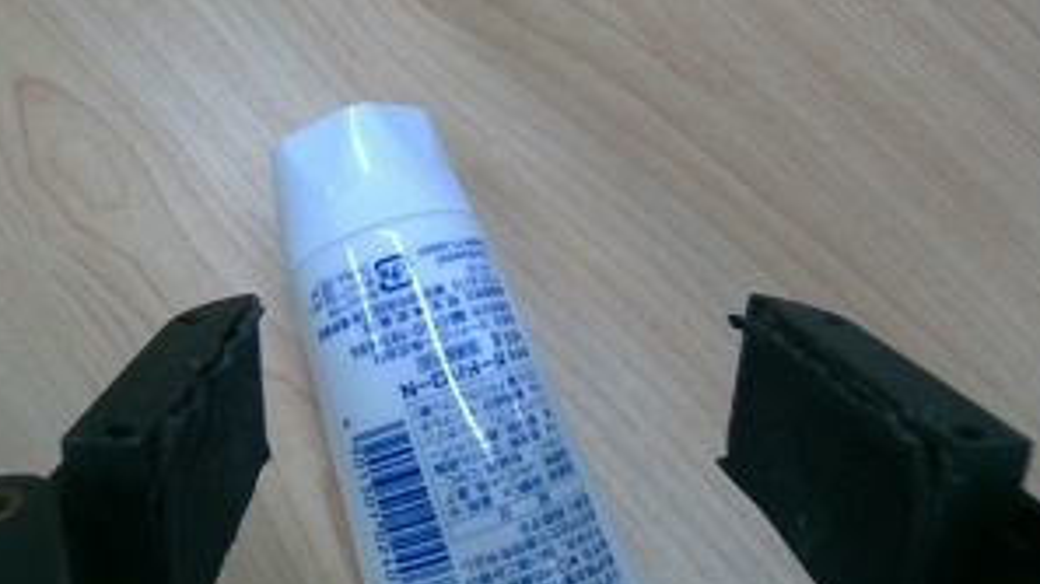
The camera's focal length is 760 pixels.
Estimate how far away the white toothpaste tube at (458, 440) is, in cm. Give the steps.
True span ≈ 4.0 cm
Edges: (345, 492), (552, 398)
Span in pixels = sqrt((552 - 345)^2 + (492 - 398)^2) = 227 px
Depth = focal length * true span / span in pixels = 760 * 4.0 / 227 = 13.4 cm
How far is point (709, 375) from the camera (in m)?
0.167
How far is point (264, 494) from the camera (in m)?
0.155
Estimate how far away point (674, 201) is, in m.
0.181
